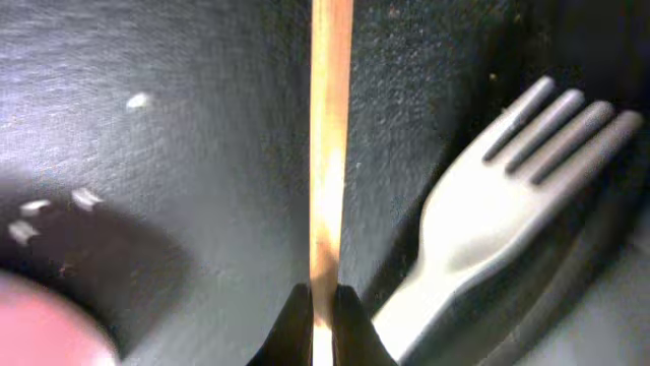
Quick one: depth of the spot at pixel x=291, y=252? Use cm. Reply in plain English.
Somewhere near 11.5 centimeters.

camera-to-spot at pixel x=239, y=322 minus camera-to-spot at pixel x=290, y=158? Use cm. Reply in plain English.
My estimate is 4.6 centimeters.

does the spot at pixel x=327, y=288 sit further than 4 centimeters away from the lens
yes

